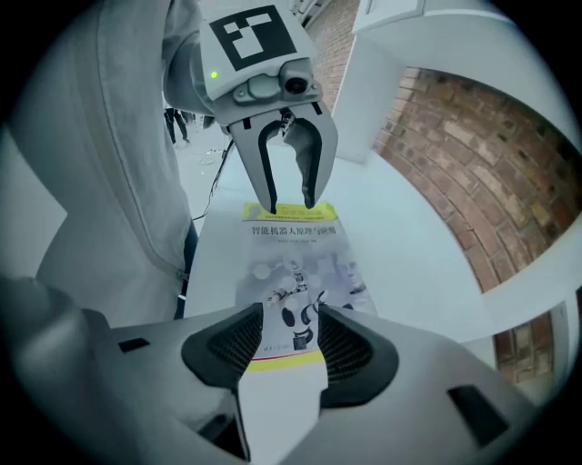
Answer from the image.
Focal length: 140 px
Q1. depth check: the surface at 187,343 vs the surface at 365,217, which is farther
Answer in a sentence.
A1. The surface at 365,217 is more distant.

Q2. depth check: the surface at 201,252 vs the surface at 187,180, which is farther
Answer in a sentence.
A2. The surface at 187,180 is more distant.

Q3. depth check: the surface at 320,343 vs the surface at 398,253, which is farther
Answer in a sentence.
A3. The surface at 398,253 is more distant.

